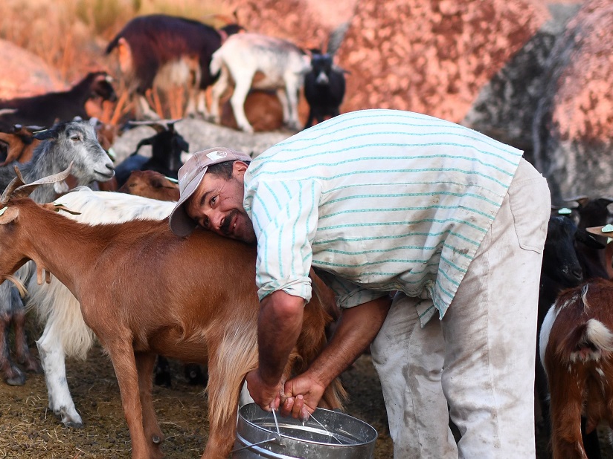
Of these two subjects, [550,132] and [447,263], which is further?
[550,132]

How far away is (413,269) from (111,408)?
2.64 m

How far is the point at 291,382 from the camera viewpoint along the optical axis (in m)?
3.05

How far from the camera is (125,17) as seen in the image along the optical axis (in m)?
13.2

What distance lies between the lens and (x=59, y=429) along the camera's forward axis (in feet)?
14.4

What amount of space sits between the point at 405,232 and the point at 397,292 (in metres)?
0.57

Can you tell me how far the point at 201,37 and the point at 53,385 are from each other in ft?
19.9

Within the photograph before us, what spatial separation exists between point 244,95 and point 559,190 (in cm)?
372

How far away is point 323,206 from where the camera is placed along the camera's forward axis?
2788 mm

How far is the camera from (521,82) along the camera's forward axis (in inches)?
395

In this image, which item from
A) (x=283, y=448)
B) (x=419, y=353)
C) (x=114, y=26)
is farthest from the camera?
(x=114, y=26)

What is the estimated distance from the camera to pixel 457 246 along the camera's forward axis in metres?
2.83

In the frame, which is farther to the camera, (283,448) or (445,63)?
(445,63)

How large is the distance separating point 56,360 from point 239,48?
544 cm

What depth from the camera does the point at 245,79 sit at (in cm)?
921

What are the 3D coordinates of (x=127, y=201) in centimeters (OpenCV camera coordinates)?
(-103, -16, 458)

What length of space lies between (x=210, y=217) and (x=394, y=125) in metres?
0.78

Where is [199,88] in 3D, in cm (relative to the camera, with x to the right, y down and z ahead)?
(-132, -173, 972)

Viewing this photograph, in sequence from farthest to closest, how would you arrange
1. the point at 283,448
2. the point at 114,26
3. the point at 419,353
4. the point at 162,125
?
the point at 114,26 → the point at 162,125 → the point at 419,353 → the point at 283,448

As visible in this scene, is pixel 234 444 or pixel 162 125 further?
pixel 162 125

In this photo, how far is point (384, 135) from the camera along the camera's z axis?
112 inches

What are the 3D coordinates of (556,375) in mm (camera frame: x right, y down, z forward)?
(1246, 728, 3921)

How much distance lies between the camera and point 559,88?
27.4 feet
